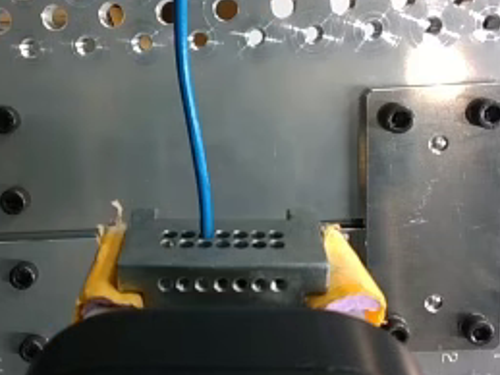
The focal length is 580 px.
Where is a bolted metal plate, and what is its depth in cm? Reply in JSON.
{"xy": [437, 167], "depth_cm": 20.7}
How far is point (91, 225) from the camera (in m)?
0.221
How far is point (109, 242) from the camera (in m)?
0.125
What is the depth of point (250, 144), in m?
0.212
